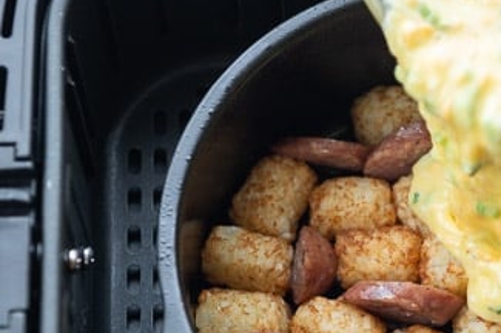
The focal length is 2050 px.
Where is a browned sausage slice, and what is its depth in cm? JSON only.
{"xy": [404, 301], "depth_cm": 61.1}
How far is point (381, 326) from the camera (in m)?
0.623
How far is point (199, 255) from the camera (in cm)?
62.8
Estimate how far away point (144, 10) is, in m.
0.654
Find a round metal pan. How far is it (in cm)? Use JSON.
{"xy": [321, 104], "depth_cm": 65.7}
